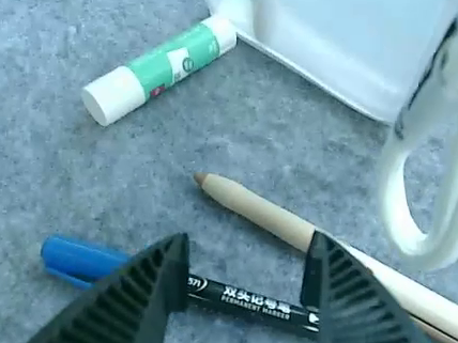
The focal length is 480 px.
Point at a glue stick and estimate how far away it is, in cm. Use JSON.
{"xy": [123, 90], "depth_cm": 21.5}
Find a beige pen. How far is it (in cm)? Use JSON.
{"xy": [452, 325], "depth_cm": 16.9}
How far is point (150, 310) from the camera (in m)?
0.102
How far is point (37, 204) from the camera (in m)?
0.196
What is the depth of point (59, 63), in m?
0.243
